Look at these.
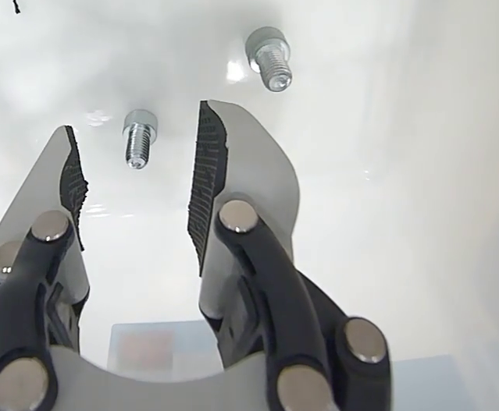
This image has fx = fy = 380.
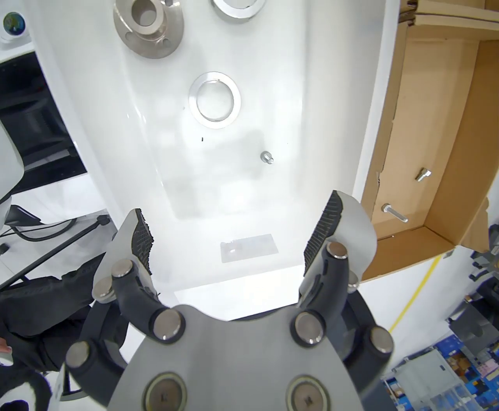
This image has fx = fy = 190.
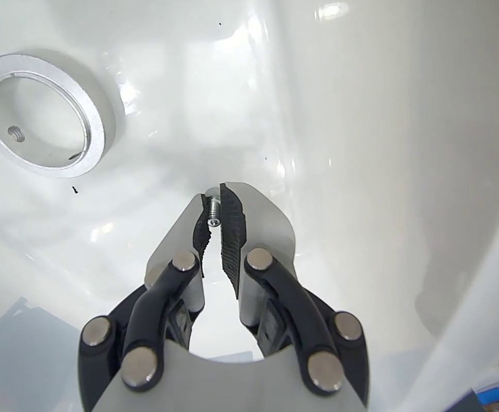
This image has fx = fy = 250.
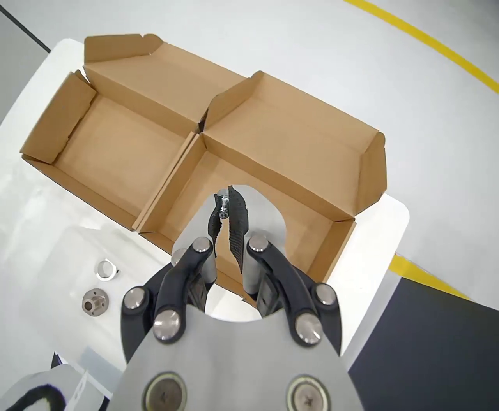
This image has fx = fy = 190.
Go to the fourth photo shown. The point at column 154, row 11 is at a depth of 129.5 cm.
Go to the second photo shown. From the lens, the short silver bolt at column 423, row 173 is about 26.9 cm away.
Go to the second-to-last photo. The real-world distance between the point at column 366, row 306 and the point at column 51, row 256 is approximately 26.1 cm.
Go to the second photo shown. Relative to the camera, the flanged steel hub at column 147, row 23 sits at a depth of 13.7 cm.
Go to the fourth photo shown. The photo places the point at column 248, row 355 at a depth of 5.1 cm.
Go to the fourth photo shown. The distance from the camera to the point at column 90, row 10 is 135.1 cm.
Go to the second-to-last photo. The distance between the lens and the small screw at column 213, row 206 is 12.7 cm.
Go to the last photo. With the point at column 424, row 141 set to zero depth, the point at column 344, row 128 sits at -63.0 cm.
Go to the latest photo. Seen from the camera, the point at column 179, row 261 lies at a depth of 8.1 cm.
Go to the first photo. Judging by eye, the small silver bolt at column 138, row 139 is 12.4 cm from the camera.
